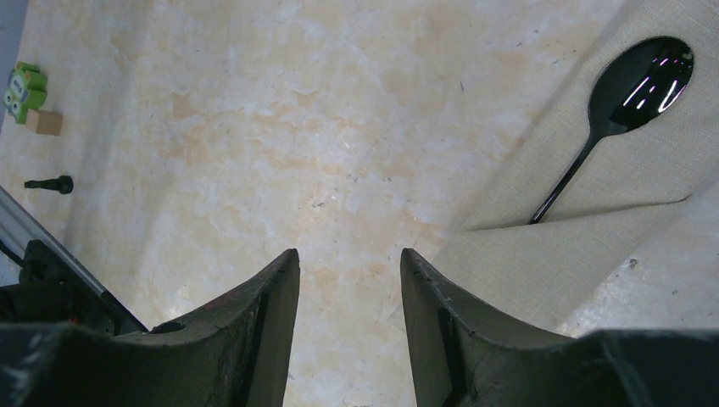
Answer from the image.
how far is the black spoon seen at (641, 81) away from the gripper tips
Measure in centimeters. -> About 18.9 cm straight-line.
